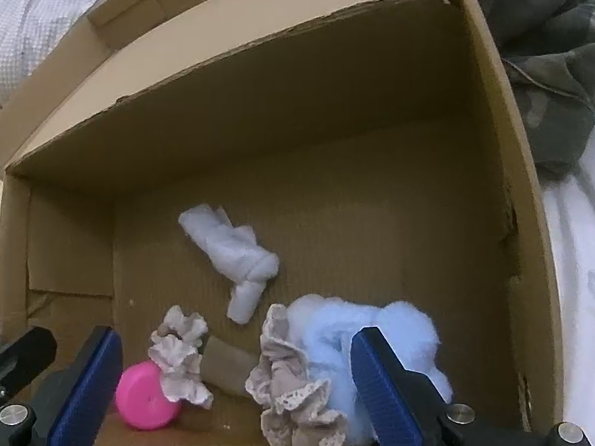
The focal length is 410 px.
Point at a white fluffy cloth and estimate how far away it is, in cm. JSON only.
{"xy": [233, 250], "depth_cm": 22.4}
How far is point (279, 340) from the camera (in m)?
0.167
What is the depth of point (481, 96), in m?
0.136
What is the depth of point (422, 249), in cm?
19.7
